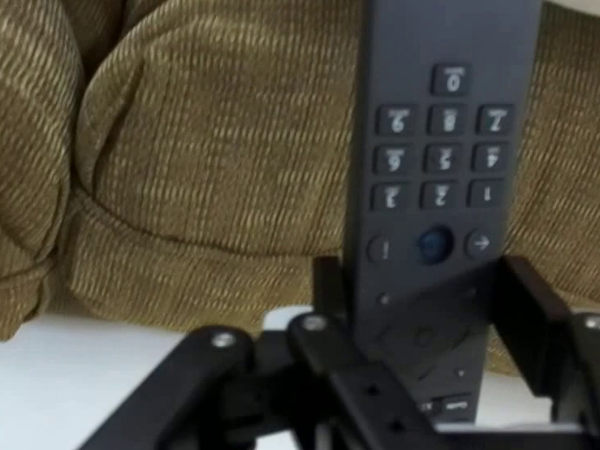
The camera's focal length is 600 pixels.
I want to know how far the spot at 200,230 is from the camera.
~32cm.
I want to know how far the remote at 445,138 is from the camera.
~15cm.
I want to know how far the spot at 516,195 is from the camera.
~34cm.
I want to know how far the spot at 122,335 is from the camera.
~41cm.
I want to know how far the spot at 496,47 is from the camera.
~14cm.
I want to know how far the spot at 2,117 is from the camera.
~27cm.
